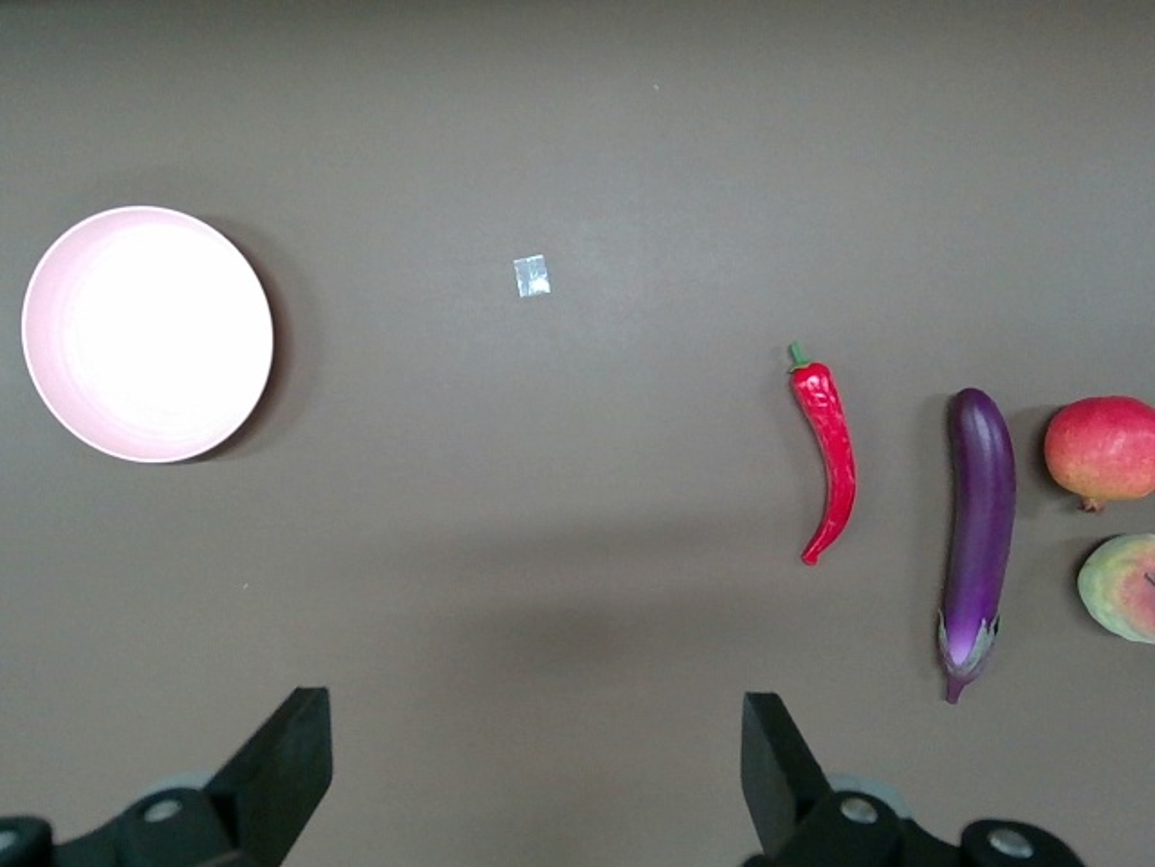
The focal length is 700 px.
Suppose the pomegranate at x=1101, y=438 and the chili pepper at x=813, y=380 switched positions. On which side of the chili pepper at x=813, y=380 would the pomegranate then be, right or left? Format: JSON -> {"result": "left"}
If a line-scan sensor read this frame column by column starting from the right edge, which would it capture first, the pomegranate or the chili pepper at x=813, y=380? Format: JSON -> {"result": "the pomegranate"}
Imagine wiping the image blank with a sideways stroke beginning at the left border. Does the eggplant vanish ahead of the centre point? Format: JSON -> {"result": "no"}
Would the eggplant get closer to the centre if the camera's view shifted left? Format: JSON -> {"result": "no"}
